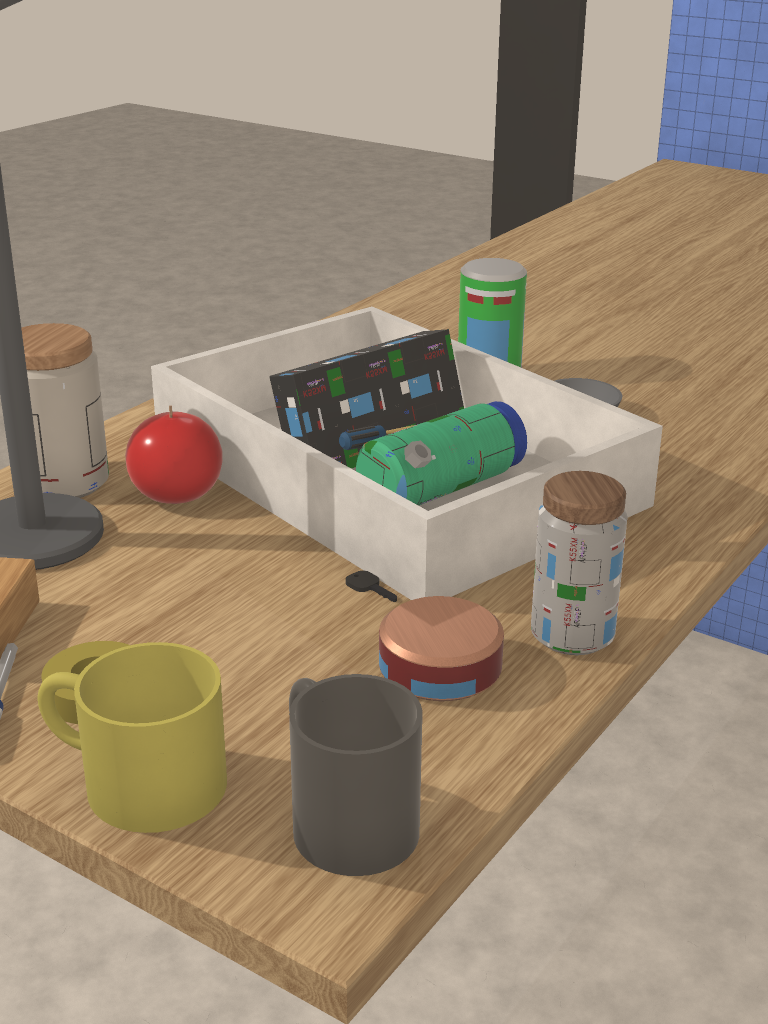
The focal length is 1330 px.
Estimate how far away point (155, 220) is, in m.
5.106
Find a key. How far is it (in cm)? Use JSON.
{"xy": [367, 584], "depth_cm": 101.6}
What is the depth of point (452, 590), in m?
1.006
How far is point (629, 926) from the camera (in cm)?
191.0
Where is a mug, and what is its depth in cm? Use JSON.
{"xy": [152, 756], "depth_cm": 75.0}
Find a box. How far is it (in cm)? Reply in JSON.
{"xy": [369, 391], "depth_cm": 117.3}
